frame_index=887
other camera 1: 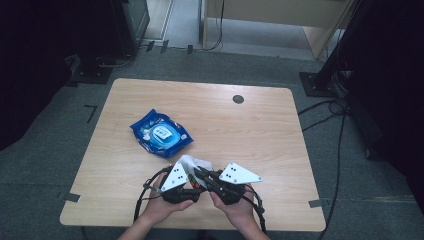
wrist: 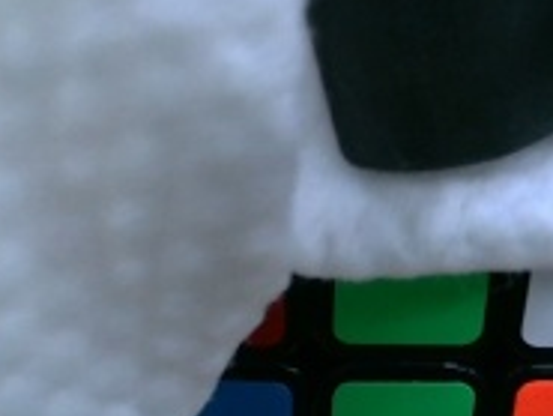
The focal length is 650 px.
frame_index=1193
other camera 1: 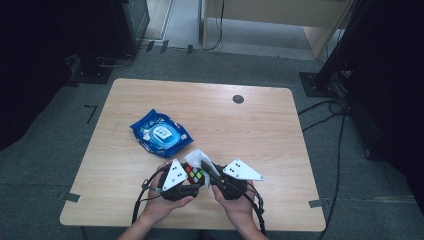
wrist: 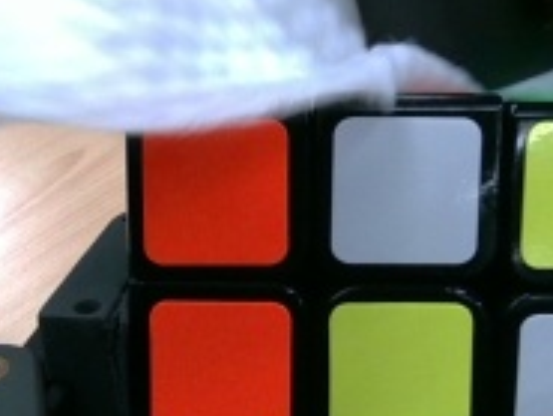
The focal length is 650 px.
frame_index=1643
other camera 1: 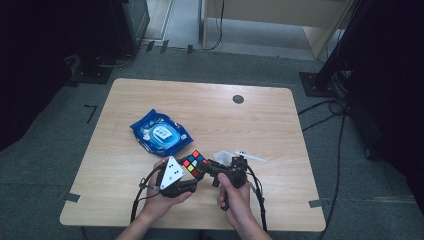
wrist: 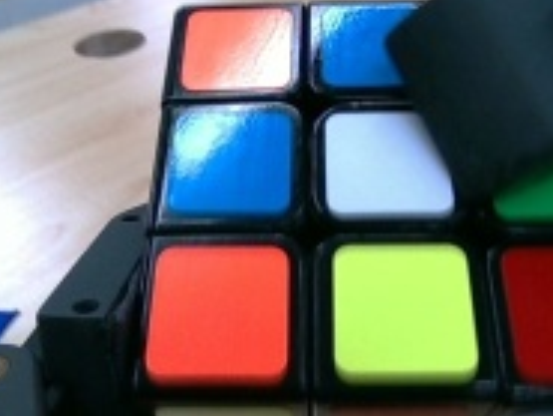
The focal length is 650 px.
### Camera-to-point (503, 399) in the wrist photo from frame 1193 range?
0.07 meters

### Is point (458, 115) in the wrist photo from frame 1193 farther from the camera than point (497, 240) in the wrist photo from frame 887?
yep

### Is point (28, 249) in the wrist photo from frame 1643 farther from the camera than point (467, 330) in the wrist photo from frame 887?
yep

